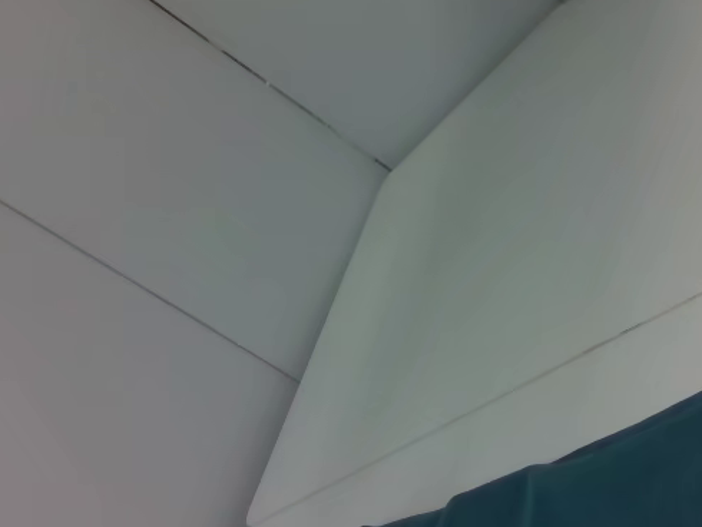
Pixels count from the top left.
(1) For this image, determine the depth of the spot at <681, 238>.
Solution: 53.3 cm
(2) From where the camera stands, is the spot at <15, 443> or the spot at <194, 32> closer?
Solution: the spot at <15, 443>
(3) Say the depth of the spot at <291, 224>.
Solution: 125.2 cm
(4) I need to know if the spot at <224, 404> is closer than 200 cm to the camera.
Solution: yes
